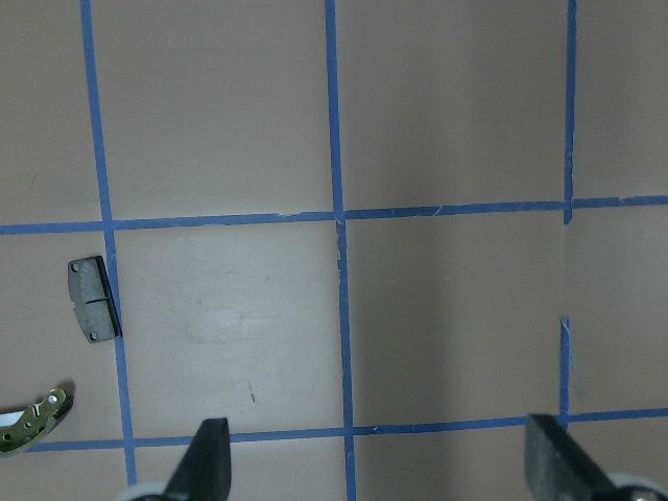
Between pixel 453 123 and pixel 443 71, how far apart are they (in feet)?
0.175

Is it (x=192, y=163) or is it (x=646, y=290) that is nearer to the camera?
(x=192, y=163)

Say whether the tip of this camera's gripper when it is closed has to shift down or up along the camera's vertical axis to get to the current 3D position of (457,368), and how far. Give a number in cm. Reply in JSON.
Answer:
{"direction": "down", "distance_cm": 7.1}

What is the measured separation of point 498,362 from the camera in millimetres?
533

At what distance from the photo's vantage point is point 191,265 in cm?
50.7

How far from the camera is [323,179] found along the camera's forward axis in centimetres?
50.2

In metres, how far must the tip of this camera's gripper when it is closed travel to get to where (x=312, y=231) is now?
0.359

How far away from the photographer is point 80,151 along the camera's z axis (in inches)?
19.26

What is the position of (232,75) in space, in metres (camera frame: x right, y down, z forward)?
(-0.105, -0.178, 0.486)

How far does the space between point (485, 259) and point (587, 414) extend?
216mm

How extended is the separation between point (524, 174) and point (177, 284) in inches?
15.05

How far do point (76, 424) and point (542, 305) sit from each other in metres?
0.522

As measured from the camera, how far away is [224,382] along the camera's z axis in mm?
524

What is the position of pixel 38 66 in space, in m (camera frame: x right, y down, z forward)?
(-0.296, -0.185, 0.477)

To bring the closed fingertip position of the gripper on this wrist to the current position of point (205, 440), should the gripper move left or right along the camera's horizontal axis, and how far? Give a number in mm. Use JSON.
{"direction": "left", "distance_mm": 47}

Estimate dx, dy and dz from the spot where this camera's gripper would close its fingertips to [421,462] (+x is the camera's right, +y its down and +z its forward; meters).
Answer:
(0.082, 0.179, 0.384)

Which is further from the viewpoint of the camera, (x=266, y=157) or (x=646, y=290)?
(x=646, y=290)

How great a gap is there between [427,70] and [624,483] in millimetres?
516

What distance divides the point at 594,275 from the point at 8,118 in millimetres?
630

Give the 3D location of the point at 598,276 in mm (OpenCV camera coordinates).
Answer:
(285, 26, 526)

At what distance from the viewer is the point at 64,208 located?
495 mm

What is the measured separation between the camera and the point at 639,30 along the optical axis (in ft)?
1.625

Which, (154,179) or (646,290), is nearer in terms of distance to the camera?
(154,179)

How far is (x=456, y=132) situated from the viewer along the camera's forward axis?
501 mm

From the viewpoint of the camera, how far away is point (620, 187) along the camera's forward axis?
515 mm
